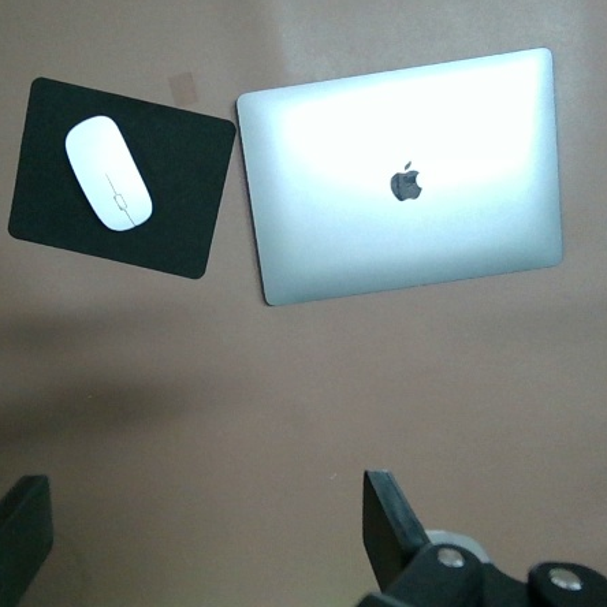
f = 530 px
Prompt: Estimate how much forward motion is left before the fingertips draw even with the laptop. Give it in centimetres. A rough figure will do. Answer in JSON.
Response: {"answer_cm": 37}

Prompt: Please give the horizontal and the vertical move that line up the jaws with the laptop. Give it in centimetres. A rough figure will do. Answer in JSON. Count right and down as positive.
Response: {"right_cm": 17, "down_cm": -14}

